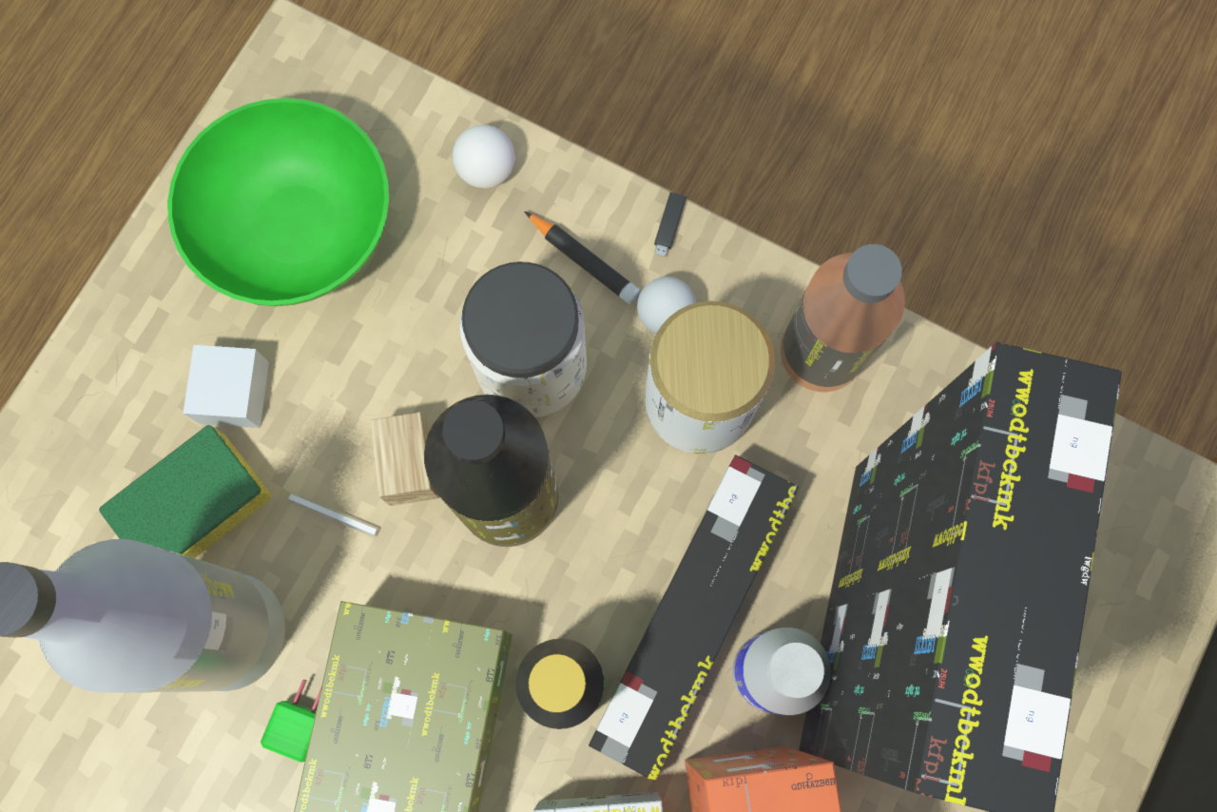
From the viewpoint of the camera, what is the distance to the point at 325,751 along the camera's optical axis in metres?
0.707

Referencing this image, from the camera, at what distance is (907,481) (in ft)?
2.078

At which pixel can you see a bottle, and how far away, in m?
(492, 469), 0.625 m

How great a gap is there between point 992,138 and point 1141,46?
281 mm

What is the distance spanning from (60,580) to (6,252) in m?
1.433

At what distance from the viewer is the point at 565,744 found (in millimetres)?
773

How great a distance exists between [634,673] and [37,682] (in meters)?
0.385

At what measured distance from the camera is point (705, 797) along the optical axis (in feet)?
2.044

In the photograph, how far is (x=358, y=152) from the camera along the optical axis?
83.2 centimetres

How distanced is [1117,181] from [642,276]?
1.225m

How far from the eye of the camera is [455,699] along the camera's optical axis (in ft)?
2.341

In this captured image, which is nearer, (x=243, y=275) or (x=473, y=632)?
(x=473, y=632)

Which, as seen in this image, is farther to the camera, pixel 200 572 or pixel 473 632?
pixel 473 632

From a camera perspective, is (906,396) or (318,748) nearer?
(318,748)

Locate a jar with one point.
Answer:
(525,337)

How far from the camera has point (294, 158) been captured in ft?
2.794

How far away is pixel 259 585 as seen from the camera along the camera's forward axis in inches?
30.39

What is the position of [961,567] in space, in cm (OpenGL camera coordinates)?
(14.4, -6.6, -49.6)

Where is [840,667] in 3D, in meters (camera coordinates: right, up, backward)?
(0.133, -0.150, -0.699)
